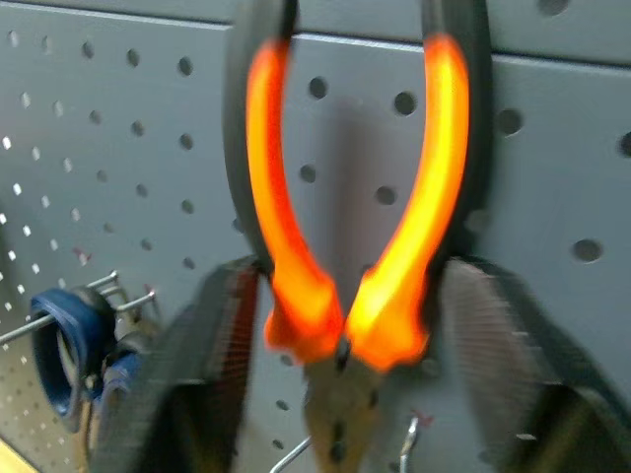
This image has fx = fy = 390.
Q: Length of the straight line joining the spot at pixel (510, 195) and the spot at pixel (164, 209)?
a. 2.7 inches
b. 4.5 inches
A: b. 4.5 inches
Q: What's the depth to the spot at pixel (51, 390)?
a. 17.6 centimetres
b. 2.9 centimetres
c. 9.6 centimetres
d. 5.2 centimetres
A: a. 17.6 centimetres
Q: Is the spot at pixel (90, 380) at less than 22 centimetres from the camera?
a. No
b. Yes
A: b. Yes
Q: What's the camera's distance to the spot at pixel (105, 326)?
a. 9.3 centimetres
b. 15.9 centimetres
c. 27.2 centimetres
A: b. 15.9 centimetres
